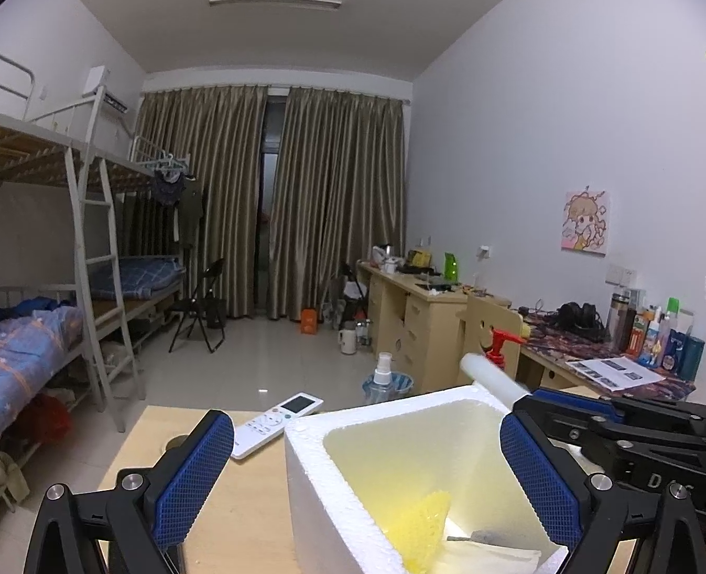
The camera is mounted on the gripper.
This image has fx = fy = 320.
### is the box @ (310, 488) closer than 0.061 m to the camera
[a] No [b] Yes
a

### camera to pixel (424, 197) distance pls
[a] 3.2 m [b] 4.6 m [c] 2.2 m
a

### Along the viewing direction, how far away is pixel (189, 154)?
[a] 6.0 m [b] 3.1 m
b

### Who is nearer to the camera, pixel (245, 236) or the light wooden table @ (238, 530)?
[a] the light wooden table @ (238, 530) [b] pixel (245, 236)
a

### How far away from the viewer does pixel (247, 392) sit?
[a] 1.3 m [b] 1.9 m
b

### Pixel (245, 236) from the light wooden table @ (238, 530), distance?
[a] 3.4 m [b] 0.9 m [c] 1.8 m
a

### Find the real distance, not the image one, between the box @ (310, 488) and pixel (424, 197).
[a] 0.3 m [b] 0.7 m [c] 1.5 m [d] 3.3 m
d

